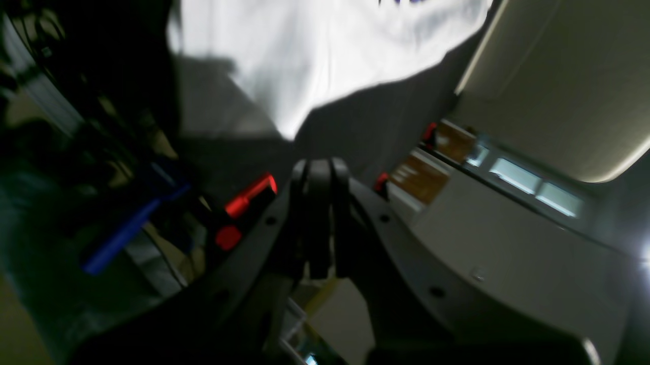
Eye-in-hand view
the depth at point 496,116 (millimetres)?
about 803 millimetres

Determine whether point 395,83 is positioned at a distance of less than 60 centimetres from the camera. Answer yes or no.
yes

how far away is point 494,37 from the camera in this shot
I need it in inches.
about 27.9 inches

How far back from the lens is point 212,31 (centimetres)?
about 14.8 centimetres

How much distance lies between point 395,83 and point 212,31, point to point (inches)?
about 12.5 inches

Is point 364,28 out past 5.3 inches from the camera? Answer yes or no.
yes

